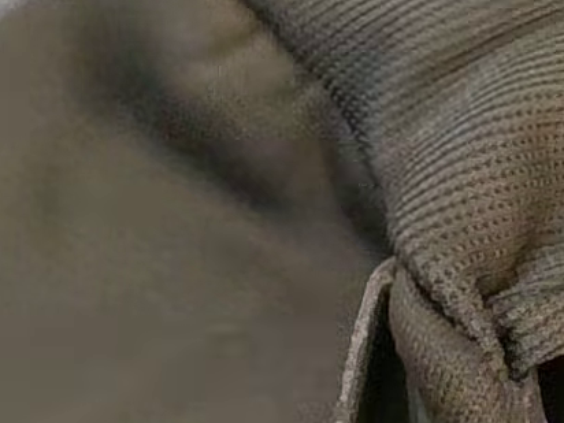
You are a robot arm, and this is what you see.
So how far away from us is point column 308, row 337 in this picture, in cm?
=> 15.5 centimetres
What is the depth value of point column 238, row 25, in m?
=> 0.163 metres
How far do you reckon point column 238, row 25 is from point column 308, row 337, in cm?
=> 5.7 centimetres
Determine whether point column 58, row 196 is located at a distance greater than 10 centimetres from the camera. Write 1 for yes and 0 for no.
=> 1
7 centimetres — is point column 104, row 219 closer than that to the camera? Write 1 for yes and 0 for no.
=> 0
